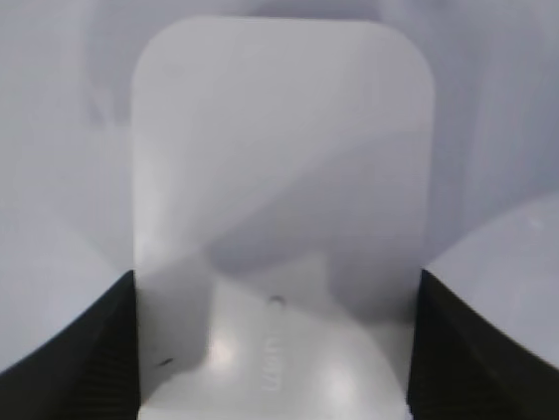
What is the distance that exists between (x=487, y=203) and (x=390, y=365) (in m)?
0.051

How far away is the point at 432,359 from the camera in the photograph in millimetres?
96

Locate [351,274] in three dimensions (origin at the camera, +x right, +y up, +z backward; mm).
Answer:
(15, -13, -100)

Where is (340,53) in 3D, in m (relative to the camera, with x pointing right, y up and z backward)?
(0.011, 0.029, -0.089)

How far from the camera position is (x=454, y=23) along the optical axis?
0.113 meters

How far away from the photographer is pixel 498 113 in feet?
0.396

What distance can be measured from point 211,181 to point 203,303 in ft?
0.084

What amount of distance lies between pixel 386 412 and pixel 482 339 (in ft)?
0.114

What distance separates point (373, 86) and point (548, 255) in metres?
0.079

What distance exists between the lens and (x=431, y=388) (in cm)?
9.8

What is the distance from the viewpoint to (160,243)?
0.099 metres

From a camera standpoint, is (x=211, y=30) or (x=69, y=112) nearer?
(x=211, y=30)

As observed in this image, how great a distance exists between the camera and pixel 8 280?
0.414ft

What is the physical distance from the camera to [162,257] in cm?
9.9

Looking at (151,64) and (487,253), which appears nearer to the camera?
(151,64)

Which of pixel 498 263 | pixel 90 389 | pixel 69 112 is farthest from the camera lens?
pixel 498 263

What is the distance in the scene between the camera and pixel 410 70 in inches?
3.57
